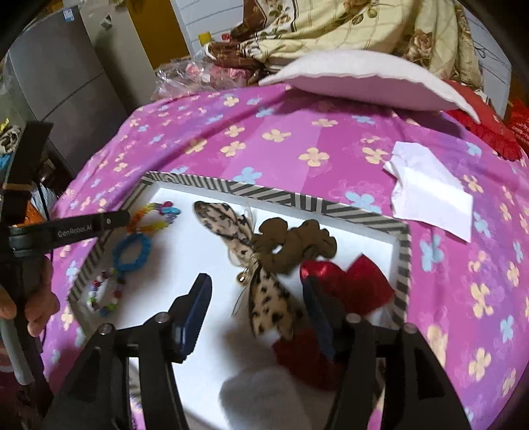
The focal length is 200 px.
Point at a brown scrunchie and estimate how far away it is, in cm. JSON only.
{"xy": [304, 242], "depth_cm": 15.2}
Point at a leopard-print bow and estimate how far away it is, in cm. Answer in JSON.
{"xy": [270, 308], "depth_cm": 12.6}
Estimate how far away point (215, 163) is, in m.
0.296
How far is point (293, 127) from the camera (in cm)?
31.3
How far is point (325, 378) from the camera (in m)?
0.104
